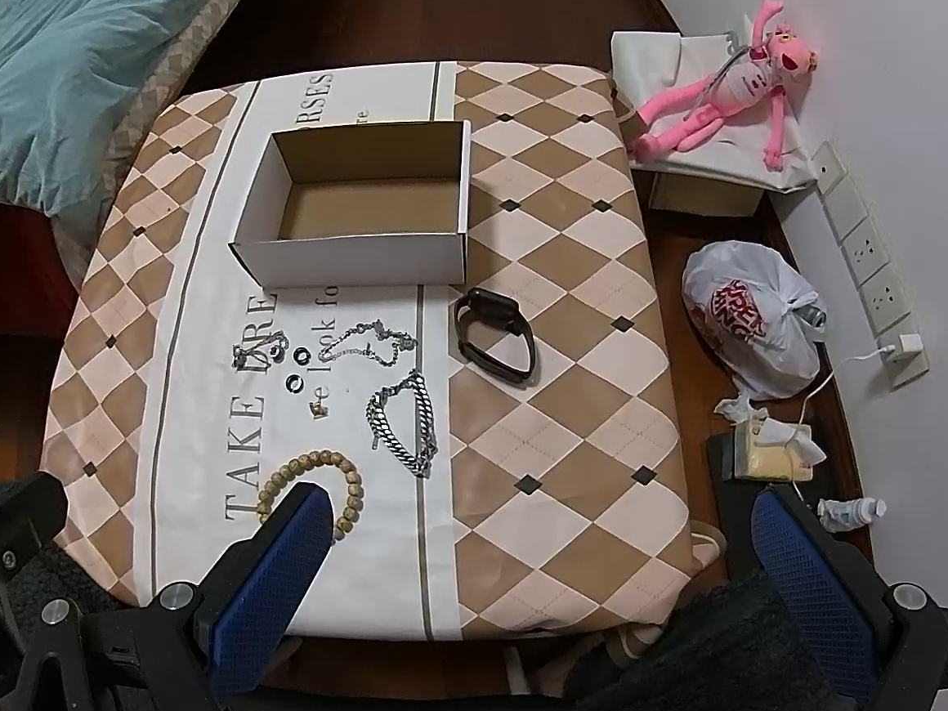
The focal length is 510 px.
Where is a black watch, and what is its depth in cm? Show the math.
Location: (488, 306)
Endpoints: (454, 314), (536, 352)
Apparent size = √((536 - 454)² + (352 - 314)²) = 90 px
True size ≈ 7.1 cm
Distance = focal length × true size / apparent size = 510 × 7.1 / 90 = 40.2 cm
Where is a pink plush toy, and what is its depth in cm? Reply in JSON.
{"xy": [779, 59], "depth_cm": 70.5}
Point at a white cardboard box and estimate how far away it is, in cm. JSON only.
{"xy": [342, 203], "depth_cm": 41.9}
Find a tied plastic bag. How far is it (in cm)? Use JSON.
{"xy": [751, 306], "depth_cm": 72.7}
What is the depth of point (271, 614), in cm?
7.4
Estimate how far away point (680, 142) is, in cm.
82.4
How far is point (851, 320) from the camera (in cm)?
75.4
